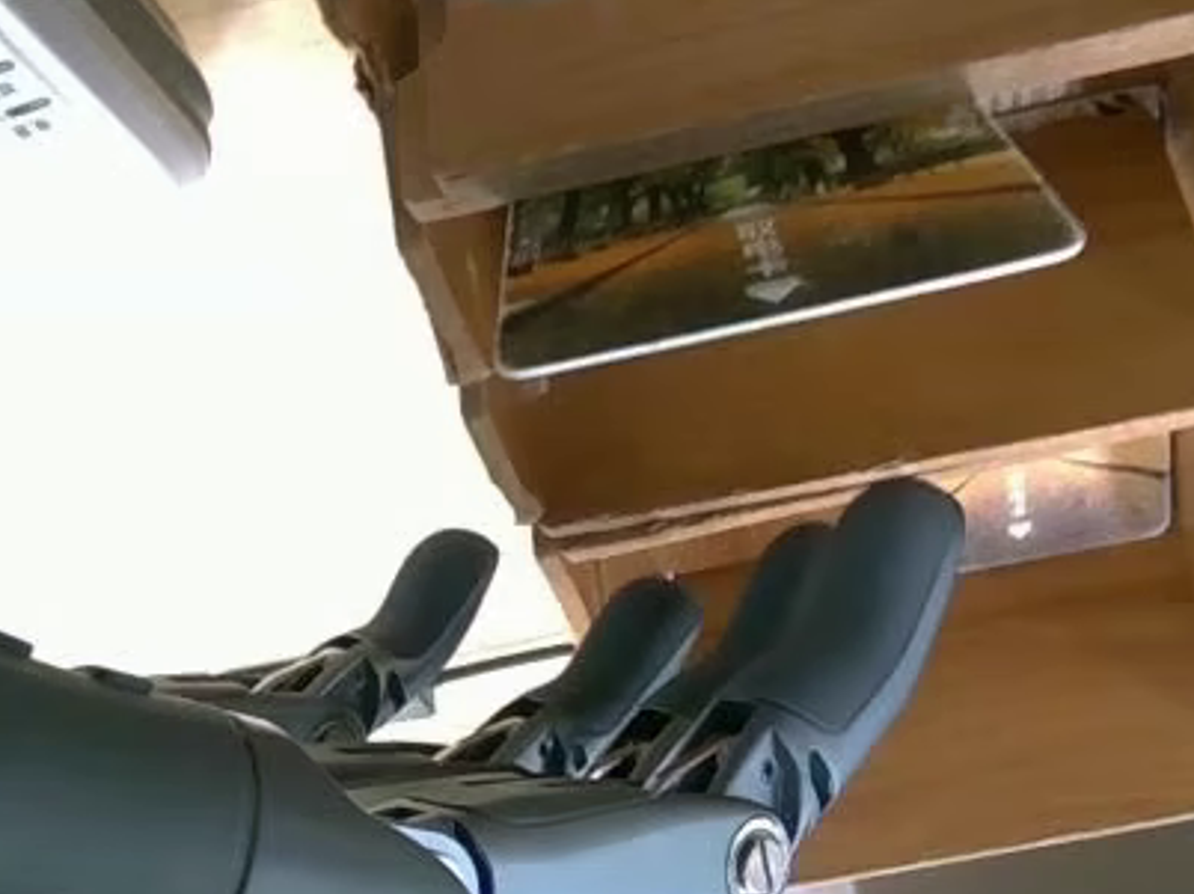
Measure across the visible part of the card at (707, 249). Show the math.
Physical size ≈ 5.6 cm
Endpoints: (503, 295), (1037, 177)
Size in the image = √((1037 − 503)² + (295 − 177)²) = 547 px
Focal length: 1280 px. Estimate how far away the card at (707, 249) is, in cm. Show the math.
Distance = focal length × physical size / size in the image = 1280 × 5.6 / 547 = 13.1 cm
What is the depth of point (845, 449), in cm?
18.1
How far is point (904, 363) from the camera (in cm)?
18.5
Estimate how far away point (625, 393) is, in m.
0.192
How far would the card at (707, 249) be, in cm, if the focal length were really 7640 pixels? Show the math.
Distance = focal length × physical size / size in the image = 7640 × 5.6 / 547 = 78.2 cm
